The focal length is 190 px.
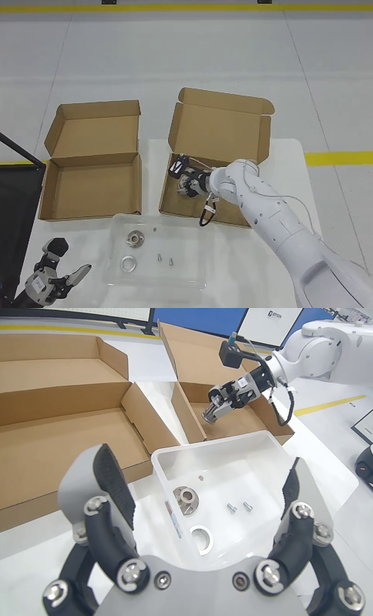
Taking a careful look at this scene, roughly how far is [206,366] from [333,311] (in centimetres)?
408.9

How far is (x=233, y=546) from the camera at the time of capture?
14.15 inches

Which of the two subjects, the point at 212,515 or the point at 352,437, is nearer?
the point at 212,515

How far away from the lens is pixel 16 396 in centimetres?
32.3

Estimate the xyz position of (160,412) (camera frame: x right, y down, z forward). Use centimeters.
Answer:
(-7.1, -13.6, 50.8)

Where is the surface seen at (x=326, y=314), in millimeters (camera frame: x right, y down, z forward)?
(2379, -2508, 2768)

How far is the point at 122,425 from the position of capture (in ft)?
1.45

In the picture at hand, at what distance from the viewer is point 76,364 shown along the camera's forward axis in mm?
476

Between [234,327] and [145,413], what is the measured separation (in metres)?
2.64

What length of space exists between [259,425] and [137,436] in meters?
0.40

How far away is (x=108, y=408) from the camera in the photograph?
45.6 centimetres

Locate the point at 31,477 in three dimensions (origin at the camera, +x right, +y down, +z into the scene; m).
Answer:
(-0.264, 0.027, 0.320)

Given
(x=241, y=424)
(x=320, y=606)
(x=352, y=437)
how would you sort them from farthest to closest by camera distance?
(x=352, y=437), (x=241, y=424), (x=320, y=606)

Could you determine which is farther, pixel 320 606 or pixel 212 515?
pixel 212 515

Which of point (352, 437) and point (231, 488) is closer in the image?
point (231, 488)

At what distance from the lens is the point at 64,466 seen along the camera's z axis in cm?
34.9

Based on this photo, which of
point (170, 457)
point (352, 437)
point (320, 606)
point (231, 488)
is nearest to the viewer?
point (320, 606)

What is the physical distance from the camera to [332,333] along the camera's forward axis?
0.30m

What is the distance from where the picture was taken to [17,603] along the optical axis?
23.9cm

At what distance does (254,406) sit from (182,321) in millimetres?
1973

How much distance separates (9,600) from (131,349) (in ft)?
6.21

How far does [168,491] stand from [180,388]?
0.31 metres

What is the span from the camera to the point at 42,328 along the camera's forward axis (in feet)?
4.82
